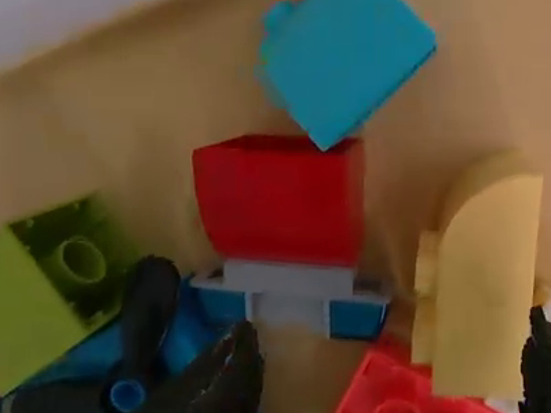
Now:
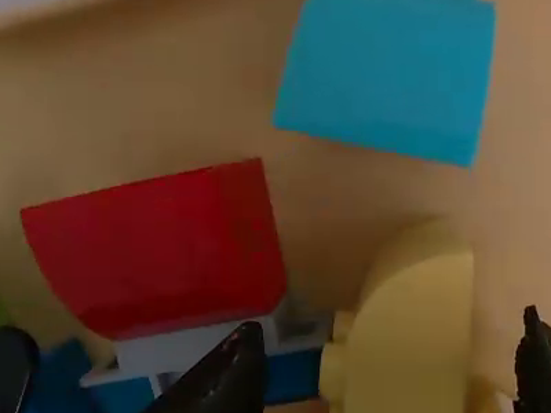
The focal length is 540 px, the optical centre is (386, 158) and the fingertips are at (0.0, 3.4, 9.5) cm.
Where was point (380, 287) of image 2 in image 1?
[460, 210]
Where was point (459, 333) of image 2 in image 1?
[528, 245]
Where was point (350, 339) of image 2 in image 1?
[439, 251]
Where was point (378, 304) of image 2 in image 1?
[459, 223]
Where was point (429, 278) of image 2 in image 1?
[500, 198]
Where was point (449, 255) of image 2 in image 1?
[518, 177]
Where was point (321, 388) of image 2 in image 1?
[418, 288]
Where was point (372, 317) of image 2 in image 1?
[455, 234]
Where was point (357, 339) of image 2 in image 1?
[444, 252]
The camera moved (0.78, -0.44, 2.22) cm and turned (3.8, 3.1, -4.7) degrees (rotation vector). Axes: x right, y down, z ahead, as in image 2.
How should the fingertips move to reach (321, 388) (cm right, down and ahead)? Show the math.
Match in image 1: (418, 288)
Lens distortion: small
Without the rotation = (418, 288) rotated by (-3.8, -3.1, 4.7) degrees = (377, 327)
Shift in y = 327 − 388 = -61 px
Pixels from centre = 327 − 158 = 169 px
Depth = (focal length × move down − pixels from centre × move ahead) / shift = (540 × (-0.44) − 169 × 2.22) / (-61) = (-237.6 − 375.18) / (-61) = -612.78 / (-61) = 10.0 cm
Right of the camera = (x − centre x) × depth / focal length = (321 − 386) × 10.0 / 540 = -1.2 cm
Down from the camera = (y − centre y) × depth / focal length = (388 − 158) × 10.0 / 540 = 4.3 cm
From the fingertips = (right, down, depth) − fingertips = (-1.2, 4.3, 10.0) − (0.0, 3.4, 9.5) = (-1.2, 0.9, 0.5) cm
Would closing now pinch that exact spot? yes
